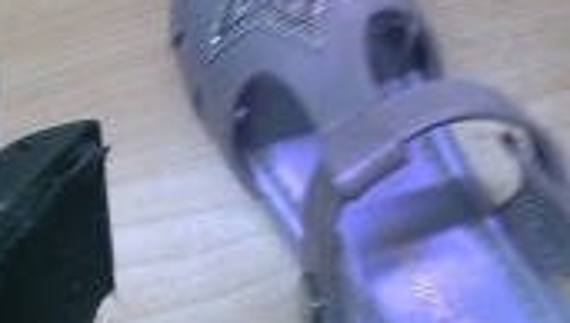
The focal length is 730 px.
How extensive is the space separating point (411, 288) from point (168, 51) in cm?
10.7

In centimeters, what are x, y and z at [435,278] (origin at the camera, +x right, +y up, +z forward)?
(4.0, -3.1, 19.3)

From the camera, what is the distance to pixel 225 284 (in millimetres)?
215

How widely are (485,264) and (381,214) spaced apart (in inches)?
1.20

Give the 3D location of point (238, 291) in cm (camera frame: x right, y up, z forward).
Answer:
(-1.3, -3.8, 21.4)

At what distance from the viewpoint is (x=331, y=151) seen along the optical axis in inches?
5.81

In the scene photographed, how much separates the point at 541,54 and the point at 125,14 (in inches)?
5.26

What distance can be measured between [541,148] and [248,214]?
96mm

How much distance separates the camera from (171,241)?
0.22 m

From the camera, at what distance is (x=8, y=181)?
82 mm

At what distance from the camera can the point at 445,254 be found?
19.4cm

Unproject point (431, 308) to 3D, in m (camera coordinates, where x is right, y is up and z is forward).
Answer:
(0.039, -0.038, 0.191)

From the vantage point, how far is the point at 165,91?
0.23 metres

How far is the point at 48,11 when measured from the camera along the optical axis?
0.24m

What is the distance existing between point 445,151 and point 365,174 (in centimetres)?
6.6

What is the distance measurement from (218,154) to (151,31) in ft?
0.16

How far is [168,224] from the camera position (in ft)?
0.73

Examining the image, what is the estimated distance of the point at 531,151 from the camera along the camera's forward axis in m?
0.15
